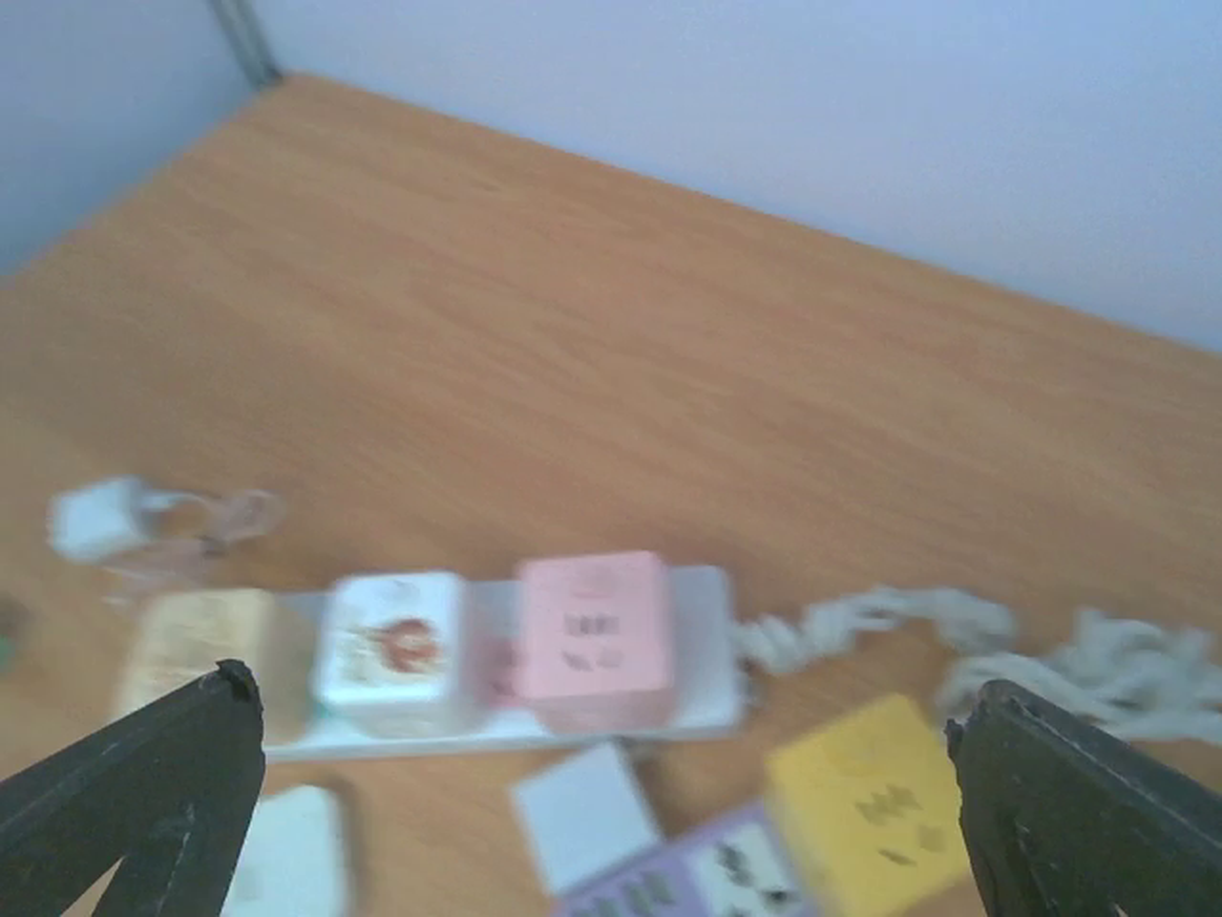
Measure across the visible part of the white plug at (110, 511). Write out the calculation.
Physical size ≈ 4.5 cm
Endpoints: (101, 482), (124, 551)
Size in pixels = √((124 − 101)² + (551 − 482)²) = 73 px
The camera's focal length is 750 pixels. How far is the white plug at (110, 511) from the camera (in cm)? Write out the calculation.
Distance = focal length × physical size / size in pixels = 750 × 4.5 / 73 = 46.2 cm
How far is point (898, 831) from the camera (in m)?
0.247
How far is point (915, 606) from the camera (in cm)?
36.9
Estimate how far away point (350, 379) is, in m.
0.508
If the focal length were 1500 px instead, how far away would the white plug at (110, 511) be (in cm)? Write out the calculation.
Distance = focal length × physical size / size in pixels = 1500 × 4.5 / 73 = 92.5 cm
